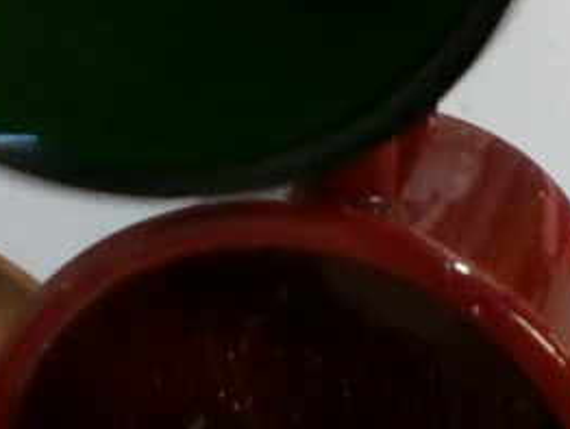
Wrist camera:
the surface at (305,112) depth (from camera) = 160 millimeters.
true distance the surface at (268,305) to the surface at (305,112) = 71 millimeters.
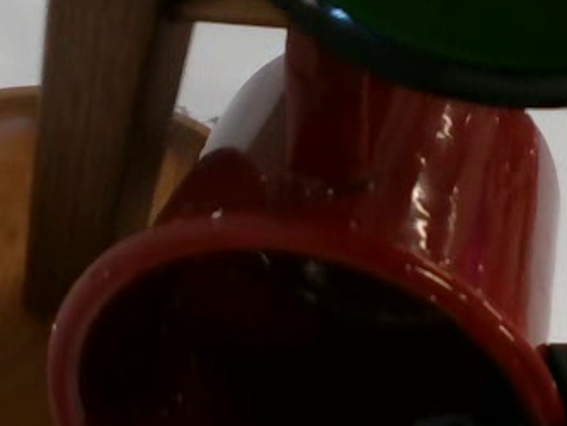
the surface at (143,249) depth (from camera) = 157 millimeters.
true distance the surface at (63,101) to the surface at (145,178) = 28 millimeters.
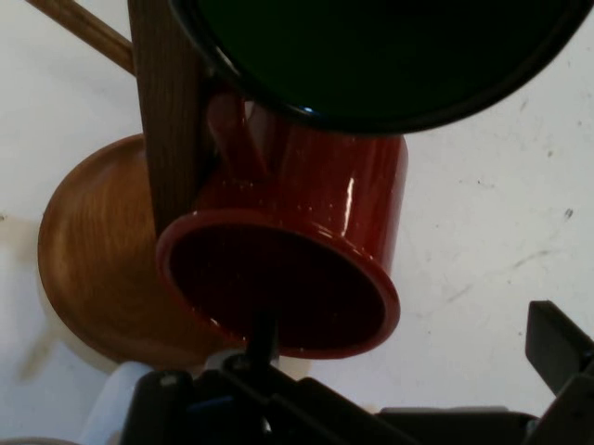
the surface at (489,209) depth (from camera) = 367 millimeters.
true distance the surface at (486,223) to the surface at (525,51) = 248 millimeters.
